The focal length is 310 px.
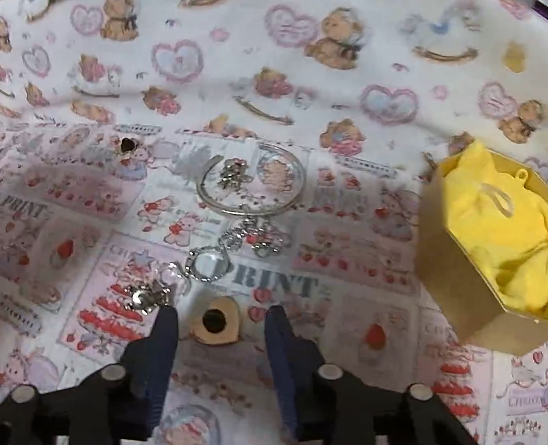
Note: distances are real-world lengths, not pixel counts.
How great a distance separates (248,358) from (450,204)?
0.13 m

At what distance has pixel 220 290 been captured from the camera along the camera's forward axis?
0.484ft

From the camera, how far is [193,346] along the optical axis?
129 millimetres

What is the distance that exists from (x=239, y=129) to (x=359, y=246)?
117mm

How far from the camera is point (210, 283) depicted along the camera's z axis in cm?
14.9

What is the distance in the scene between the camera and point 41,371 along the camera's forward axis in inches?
4.26

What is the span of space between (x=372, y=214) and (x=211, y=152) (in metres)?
0.11

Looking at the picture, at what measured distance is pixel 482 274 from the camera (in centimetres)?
11.6

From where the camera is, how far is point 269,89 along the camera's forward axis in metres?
0.18

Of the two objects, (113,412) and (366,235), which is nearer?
(113,412)

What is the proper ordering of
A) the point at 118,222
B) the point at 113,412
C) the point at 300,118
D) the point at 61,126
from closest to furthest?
1. the point at 113,412
2. the point at 118,222
3. the point at 300,118
4. the point at 61,126

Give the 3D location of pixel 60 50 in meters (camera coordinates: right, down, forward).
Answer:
(-0.151, -0.133, 0.163)

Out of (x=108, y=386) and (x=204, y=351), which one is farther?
(x=204, y=351)

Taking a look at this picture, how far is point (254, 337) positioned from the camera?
13.4 cm

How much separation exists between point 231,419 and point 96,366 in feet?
0.23

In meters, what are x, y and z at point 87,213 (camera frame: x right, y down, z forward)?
(-0.115, -0.007, 0.167)

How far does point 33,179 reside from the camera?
0.18 m

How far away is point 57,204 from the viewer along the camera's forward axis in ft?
0.55

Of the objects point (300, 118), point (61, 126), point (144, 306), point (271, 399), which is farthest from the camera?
point (61, 126)

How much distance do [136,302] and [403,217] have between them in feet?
0.53

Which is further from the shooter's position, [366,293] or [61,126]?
[61,126]

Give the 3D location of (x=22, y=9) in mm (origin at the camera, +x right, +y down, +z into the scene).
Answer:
(-176, -167, 131)

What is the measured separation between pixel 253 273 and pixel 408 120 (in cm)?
13.2
